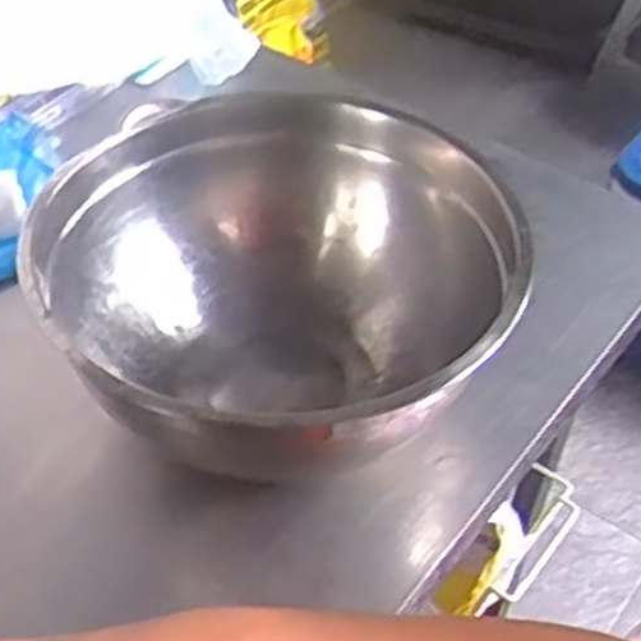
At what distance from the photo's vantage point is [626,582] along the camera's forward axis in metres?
1.803

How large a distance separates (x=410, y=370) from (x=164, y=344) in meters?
0.168

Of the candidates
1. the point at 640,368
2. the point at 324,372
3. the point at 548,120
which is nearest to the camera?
the point at 324,372

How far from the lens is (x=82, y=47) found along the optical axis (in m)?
0.939

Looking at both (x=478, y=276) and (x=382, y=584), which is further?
(x=478, y=276)

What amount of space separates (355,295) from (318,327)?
34 mm

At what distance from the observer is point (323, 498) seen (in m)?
0.620

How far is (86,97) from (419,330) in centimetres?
39.5

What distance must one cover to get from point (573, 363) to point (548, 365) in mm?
19

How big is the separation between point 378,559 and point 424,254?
20.3cm

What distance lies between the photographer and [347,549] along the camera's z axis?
0.612m

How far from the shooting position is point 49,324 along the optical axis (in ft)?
1.776

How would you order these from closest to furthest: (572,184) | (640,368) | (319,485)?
(319,485) < (572,184) < (640,368)

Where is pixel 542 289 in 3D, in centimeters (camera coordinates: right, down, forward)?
(16.2, -2.2, 75.7)

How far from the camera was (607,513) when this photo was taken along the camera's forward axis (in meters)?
1.893

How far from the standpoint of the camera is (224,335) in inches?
27.20

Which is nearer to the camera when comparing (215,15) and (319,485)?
(319,485)

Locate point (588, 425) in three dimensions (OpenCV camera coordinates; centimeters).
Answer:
(52.2, 20.7, 201.4)

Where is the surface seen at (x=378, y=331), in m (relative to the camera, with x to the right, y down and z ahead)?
(0.040, 0.008, 0.711)

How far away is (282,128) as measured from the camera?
691mm

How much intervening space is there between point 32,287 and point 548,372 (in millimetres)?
356

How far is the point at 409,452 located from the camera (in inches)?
25.43

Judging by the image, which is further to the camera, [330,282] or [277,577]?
[330,282]
